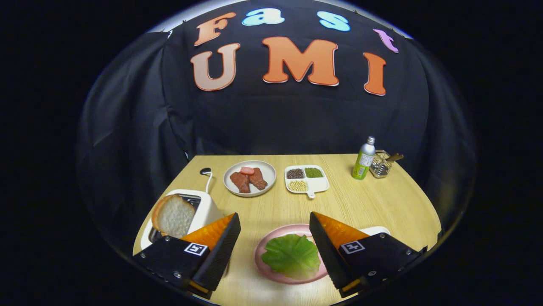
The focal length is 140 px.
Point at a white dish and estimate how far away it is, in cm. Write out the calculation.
Pixel: (253, 164)
Edge pixels: (223, 178), (275, 178)
Size in the image = 275 − 223 = 52 px
Real size ≈ 19.9 cm
Distance from the camera = focal length × real size / size in the image = 140 × 19.9 / 52 = 53.6 cm
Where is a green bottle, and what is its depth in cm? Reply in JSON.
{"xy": [366, 153], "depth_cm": 42.1}
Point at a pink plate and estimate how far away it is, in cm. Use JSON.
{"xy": [295, 228], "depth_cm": 31.0}
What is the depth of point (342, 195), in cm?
43.1
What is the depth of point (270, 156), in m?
0.69
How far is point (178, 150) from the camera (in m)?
0.81
